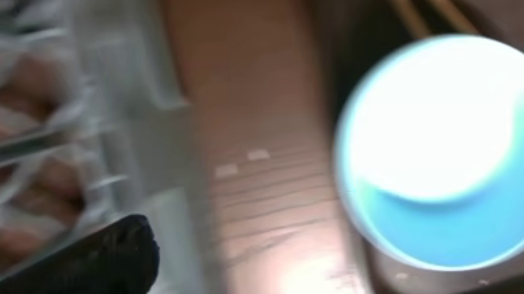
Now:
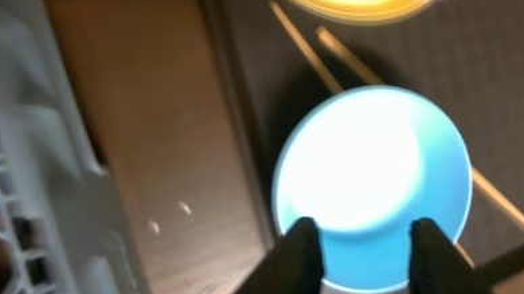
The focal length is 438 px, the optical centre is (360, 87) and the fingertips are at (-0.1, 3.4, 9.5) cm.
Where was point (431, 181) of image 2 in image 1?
[523, 155]
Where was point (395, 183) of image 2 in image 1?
[483, 154]
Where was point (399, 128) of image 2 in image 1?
[492, 88]
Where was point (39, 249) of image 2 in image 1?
[119, 173]
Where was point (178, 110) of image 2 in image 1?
[260, 50]
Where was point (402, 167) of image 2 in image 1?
[492, 137]
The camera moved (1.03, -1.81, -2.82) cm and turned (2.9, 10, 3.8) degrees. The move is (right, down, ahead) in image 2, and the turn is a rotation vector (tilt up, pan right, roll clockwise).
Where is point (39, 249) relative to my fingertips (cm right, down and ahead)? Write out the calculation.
In image 1: (119, 173)
Lens distortion: small, but the parallax is too slight for a reliable depth
Estimated depth: about 22.9 cm
Right of the camera: about -17.0 cm
Down from the camera: about 8.6 cm
Offset = (right, down, depth) - fingertips = (-17.0, 8.6, 22.9) - (-0.1, 3.4, 9.5) = (-16.9, 5.2, 13.4) cm
Is that point where the fingertips would close? no
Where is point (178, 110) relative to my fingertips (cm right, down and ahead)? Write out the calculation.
In image 1: (260, 50)
Lens distortion: small
Corrected for the turn = (260, 50) rotated by (-2.9, -10, -3.8) degrees = (174, 80)
Parallax in y = 80 - 110 = -30 px
Pixels from centre = 80 - 87 = -7 px
Depth = (focal length * move down - pixels from centre * move ahead) / parallax = (438 * (-1.81) - (-7) * (-2.82)) / (-30) = (-792.78 - 19.74) / (-30) = -812.52 / (-30) = 27.1 cm
Right of the camera = (x - centre x) * depth / focal length = (178 - 360) * 27.1 / 438 = -11.3 cm
Down from the camera = (y - centre y) * depth / focal length = (110 - 87) * 27.1 / 438 = 1.4 cm
Offset = (right, down, depth) - fingertips = (-11.3, 1.4, 27.1) - (-0.1, 3.4, 9.5) = (-11.2, -2.0, 17.6) cm
Is that point where the fingertips would close? no
